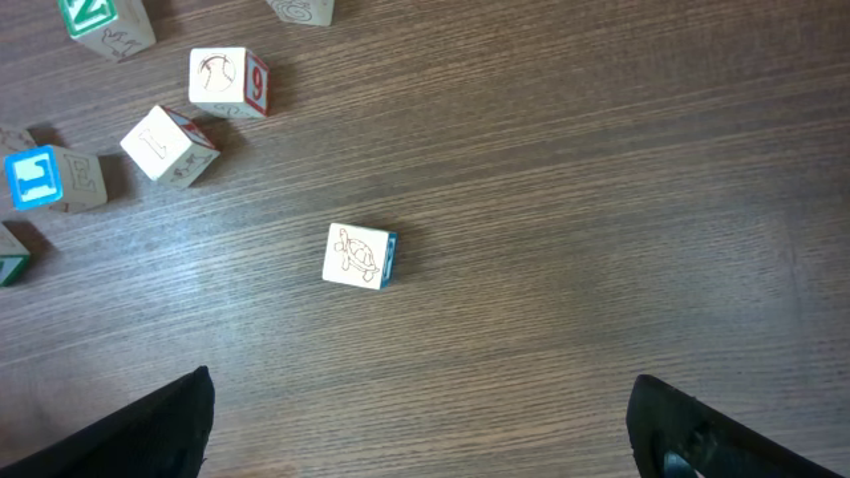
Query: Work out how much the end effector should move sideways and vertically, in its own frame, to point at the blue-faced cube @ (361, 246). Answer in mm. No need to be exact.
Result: left: 30 mm; down: 23 mm
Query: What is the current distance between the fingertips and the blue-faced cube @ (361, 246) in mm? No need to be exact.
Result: 129 mm
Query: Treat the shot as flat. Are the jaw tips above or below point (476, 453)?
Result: above
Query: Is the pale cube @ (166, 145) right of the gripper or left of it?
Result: left
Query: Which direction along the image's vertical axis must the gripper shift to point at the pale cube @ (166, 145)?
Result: up
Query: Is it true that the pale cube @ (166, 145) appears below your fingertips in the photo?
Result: no
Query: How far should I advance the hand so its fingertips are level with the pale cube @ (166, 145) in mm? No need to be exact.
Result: 154 mm
